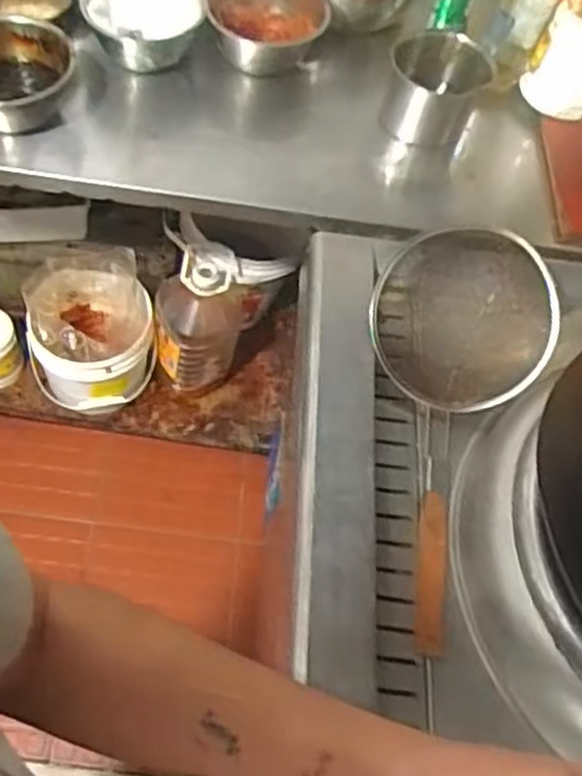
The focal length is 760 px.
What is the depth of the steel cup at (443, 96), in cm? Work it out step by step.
Opposite edges: (435, 29), (435, 150)
Physical size ≈ 16.4 cm
Apparent size = 150 − 29 = 121 px
Distance = focal length × physical size ÷ apparent size = 760 × 16.4 ÷ 121 = 103.0 cm
